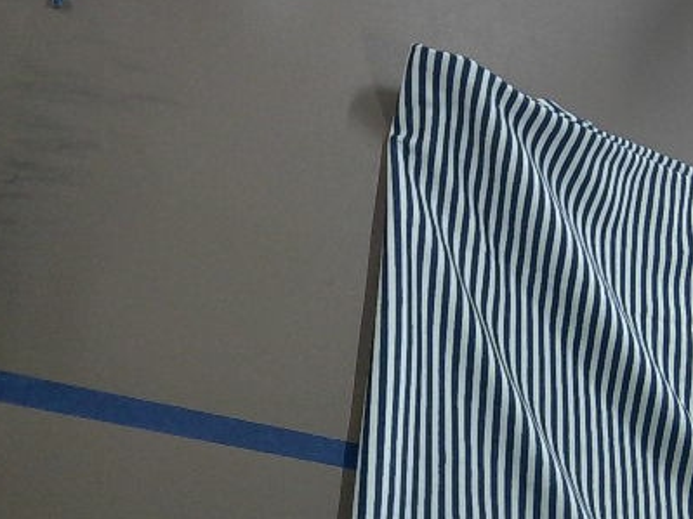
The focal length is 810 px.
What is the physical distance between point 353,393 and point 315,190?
8.6 centimetres

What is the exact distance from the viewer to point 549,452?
0.34 meters

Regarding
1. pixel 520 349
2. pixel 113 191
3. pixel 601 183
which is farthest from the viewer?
pixel 601 183

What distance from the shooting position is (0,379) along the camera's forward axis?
0.28 m

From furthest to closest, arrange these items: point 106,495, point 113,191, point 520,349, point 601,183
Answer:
1. point 601,183
2. point 520,349
3. point 113,191
4. point 106,495

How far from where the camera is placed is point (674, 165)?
1.379 ft

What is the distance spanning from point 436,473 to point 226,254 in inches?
4.74

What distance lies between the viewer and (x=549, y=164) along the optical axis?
0.39m

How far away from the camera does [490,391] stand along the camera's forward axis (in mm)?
341

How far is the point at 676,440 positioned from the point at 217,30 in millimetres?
274

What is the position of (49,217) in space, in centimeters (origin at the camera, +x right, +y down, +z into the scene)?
(-10.7, -1.5, 29.8)

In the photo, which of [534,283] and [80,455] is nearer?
[80,455]

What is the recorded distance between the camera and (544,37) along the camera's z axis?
1.366ft

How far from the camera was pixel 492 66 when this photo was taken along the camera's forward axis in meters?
0.40

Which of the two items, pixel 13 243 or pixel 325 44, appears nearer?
pixel 13 243

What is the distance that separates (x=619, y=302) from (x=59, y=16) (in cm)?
27.3

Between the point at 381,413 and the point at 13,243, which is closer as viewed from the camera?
the point at 13,243

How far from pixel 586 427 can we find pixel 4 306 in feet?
0.79

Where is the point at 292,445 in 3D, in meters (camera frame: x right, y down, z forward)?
(-0.020, 0.070, 0.309)

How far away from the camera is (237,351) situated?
0.31 m

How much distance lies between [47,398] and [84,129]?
0.10 metres

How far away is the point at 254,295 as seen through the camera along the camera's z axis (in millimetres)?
319

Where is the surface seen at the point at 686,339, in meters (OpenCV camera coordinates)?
(0.168, 0.039, 0.390)
